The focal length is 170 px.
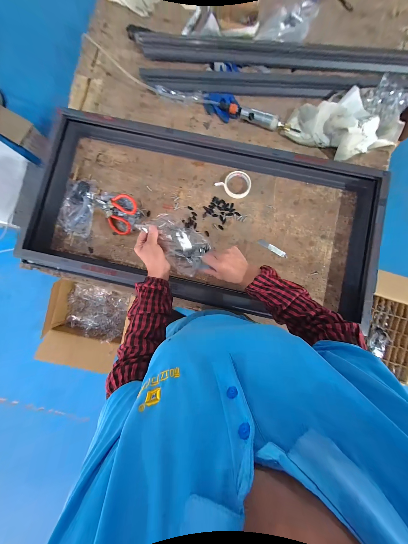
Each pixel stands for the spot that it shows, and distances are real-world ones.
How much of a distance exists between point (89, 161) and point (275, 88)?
2.464 ft

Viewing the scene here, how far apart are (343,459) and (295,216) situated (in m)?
0.618

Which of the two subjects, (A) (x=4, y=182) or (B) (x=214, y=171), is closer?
(B) (x=214, y=171)

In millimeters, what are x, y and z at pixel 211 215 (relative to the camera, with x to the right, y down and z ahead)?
(28, -203, 623)

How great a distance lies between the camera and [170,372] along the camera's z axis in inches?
9.26

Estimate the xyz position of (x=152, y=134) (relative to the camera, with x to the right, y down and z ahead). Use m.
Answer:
(-0.182, -0.480, 0.610)

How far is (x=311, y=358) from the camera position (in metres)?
0.234

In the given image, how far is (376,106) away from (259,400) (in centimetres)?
97.8

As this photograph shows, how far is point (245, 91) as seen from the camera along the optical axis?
67.7 centimetres

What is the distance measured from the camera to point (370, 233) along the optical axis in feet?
1.821

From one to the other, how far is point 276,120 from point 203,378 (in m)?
0.797

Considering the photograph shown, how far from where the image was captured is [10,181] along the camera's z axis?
50.25 inches

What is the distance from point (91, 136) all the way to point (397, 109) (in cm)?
106.2

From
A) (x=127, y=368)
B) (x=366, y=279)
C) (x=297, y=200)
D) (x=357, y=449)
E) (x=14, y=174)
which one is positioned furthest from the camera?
(x=14, y=174)

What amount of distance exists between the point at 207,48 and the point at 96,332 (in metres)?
1.625

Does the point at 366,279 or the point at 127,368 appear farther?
the point at 366,279

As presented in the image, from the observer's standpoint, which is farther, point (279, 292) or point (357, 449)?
point (279, 292)

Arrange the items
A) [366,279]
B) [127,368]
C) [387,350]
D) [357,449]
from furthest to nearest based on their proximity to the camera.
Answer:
[387,350]
[366,279]
[127,368]
[357,449]

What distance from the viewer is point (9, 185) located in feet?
4.199

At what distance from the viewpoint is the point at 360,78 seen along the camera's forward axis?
1.927ft

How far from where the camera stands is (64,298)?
122.4cm

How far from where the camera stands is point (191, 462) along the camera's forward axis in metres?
0.157

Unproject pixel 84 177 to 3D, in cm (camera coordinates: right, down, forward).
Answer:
(-44.8, -35.6, 65.5)
